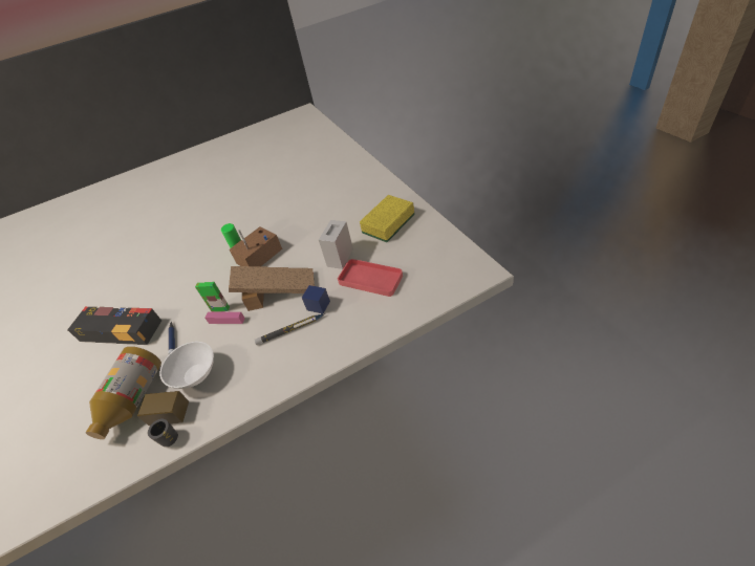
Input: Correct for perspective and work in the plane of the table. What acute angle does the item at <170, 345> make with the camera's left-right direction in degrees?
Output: 70
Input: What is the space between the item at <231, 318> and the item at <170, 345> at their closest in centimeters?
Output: 6.6
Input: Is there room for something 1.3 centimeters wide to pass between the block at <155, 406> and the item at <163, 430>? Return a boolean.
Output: False
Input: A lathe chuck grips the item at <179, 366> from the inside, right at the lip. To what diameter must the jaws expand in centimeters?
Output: 8.9
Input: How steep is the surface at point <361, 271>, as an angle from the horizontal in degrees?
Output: 0
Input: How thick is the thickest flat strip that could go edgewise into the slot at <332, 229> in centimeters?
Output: 1.8
